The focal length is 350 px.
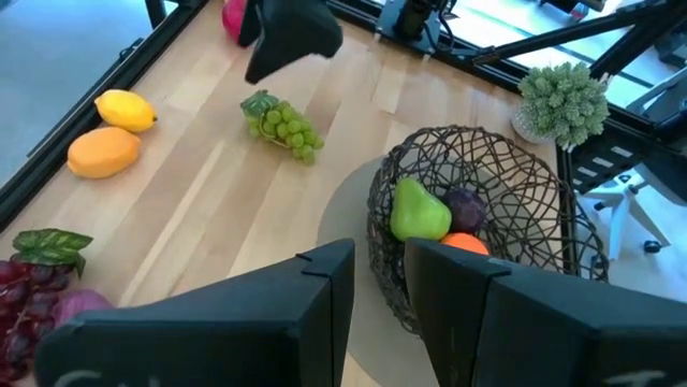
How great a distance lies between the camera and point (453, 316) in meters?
0.068

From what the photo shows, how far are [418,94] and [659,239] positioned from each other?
1.931 meters

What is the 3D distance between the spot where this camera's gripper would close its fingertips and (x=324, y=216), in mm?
378

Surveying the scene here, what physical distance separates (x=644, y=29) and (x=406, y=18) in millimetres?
413

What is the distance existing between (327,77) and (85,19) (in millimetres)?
1625

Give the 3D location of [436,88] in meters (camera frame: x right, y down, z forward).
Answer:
(0.174, -0.210, 0.677)

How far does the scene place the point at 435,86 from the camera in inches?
26.75

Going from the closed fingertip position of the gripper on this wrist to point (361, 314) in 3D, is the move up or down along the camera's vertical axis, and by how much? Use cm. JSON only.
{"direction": "down", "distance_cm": 12.7}

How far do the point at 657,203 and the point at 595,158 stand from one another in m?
1.596

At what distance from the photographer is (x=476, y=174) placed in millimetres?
535

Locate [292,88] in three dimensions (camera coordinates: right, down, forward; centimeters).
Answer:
(-9.2, -18.1, 58.3)

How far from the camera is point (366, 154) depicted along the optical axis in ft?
1.827

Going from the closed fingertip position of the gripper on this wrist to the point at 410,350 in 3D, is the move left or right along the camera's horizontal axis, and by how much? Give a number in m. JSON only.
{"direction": "right", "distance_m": 0.068}

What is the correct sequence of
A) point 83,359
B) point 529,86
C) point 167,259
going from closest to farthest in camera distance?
1. point 83,359
2. point 167,259
3. point 529,86

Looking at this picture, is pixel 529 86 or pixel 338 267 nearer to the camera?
pixel 338 267

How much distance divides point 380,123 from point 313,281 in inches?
21.87

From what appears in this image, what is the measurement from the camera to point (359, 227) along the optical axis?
0.491m

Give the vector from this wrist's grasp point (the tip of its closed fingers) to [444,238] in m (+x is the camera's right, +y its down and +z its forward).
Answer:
(0.115, 0.034, 0.336)

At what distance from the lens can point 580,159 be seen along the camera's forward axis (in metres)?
0.859

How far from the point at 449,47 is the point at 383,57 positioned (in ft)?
0.477

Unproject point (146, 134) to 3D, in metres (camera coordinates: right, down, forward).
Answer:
(-0.276, -0.085, 0.474)

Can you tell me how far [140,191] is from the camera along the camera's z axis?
43.5 centimetres

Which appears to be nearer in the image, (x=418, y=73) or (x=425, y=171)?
(x=425, y=171)

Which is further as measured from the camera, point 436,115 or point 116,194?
point 436,115

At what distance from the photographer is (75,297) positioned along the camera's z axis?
1.073 feet

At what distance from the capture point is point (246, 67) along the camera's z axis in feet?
1.904

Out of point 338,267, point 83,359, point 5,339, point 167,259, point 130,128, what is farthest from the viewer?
point 130,128
